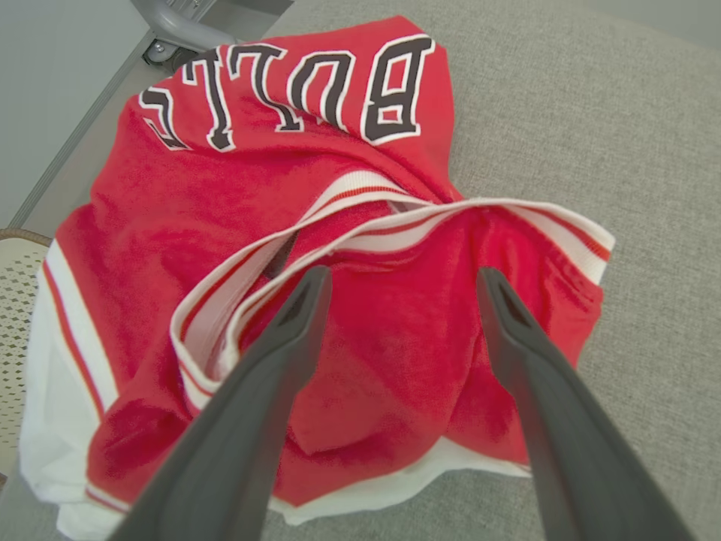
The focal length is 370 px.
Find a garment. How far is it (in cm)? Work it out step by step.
Location: (250, 187)
Opposite edges: (264, 39), (343, 512)
Span in the image = √((343 − 264)² + (512 − 39)²) = 480 px
Physical span ≈ 20.3 cm
Depth = focal length × physical span ÷ span in the image = 370 × 20.3 ÷ 480 = 15.6 cm
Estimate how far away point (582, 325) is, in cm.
12.2
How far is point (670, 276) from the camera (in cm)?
16.5
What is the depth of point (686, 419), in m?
0.146
